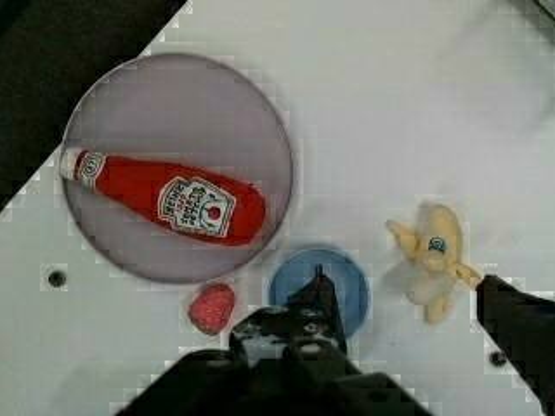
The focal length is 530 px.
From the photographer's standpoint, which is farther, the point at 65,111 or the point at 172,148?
the point at 65,111

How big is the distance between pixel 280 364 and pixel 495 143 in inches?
22.35

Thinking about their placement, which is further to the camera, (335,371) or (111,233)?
(111,233)

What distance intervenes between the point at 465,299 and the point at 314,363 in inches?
21.53

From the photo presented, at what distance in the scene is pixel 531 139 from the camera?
60.7 centimetres

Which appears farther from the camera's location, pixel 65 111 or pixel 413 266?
pixel 65 111

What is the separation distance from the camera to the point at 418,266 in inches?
23.82

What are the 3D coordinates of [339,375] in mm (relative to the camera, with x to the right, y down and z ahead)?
(11, 31, 100)

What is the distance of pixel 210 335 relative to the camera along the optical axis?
0.607m

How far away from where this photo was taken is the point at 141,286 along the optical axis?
2.003ft

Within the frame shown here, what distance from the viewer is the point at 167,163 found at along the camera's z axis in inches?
23.08

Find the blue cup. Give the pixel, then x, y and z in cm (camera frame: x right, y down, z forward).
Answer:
(346,276), at (7.6, 7.7, 59.6)

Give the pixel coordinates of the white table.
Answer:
[450, 113]

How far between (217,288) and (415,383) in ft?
0.817

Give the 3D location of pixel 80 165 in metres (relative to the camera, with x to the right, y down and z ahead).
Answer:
(-0.208, -0.045, 0.579)

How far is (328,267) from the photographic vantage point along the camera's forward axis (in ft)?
1.942

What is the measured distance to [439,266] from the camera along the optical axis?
591 millimetres

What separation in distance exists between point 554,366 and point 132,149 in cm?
53.7

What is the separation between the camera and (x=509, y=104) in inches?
23.91

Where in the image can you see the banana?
(432, 259)
